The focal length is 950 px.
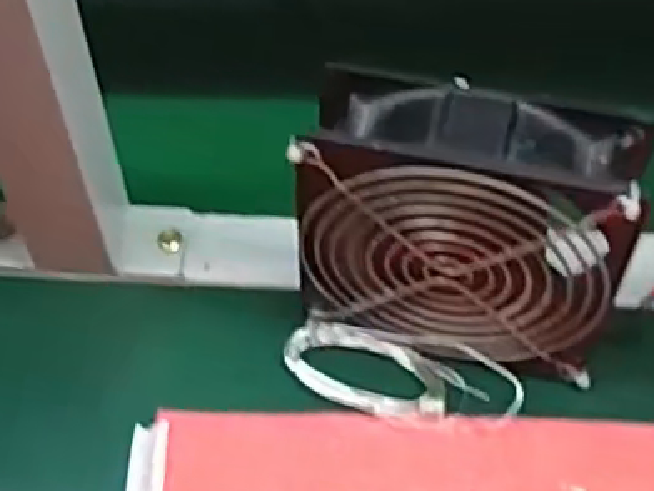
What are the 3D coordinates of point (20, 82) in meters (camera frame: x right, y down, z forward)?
(-0.112, -0.060, 0.337)

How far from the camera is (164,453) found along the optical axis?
0.378 m

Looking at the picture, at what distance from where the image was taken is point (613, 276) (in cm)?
35.5

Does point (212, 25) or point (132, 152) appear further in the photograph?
point (212, 25)

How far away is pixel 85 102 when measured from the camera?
1.235 feet

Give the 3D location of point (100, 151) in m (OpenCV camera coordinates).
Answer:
(-0.099, -0.041, 0.406)

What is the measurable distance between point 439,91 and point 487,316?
93 mm

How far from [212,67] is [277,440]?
2.134 feet

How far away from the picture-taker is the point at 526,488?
368mm

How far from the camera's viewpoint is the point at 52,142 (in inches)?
14.28

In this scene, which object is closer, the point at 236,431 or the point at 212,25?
the point at 236,431

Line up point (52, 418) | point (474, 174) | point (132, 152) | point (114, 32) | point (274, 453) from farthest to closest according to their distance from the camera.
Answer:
point (114, 32) > point (132, 152) > point (52, 418) > point (274, 453) > point (474, 174)

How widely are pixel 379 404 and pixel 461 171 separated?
4.43 inches

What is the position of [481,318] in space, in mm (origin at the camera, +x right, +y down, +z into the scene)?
(60, 28, 380)

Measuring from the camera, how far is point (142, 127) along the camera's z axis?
2.083 feet

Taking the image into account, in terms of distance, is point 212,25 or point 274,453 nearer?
point 274,453

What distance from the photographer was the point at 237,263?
17.64 inches

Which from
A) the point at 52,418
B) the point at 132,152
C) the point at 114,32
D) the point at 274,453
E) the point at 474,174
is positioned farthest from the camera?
the point at 114,32

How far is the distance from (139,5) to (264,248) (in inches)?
20.27

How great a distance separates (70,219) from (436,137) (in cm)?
16.6

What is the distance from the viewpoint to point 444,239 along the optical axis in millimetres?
356

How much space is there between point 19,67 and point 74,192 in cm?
6.9

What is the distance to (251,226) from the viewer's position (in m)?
0.465
